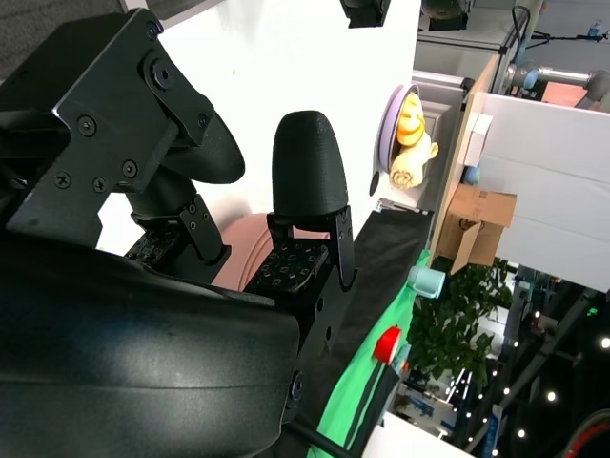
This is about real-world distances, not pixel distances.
Query: What's the spatial distance between point (x=500, y=231) and point (x=482, y=335)? Round it.
Result: 2.1 metres
Query: i need the depth for point (x=482, y=335)
Round it.
Result: 3.7 metres
Query: Please compare point (x=247, y=83) and point (x=500, y=231) and say which is nearer to the camera.
Result: Point (x=247, y=83)
Query: camera to point (x=472, y=222) longer than camera to point (x=562, y=278)?
Result: No
Query: I'm checking: point (x=551, y=334) further than 3.7 metres from the camera?
Result: Yes
Query: Point (x=518, y=374) is less than 2 metres from camera, true?
Result: No
Query: Point (x=472, y=222) and point (x=562, y=278): distance? Round it.
Result: 0.8 metres
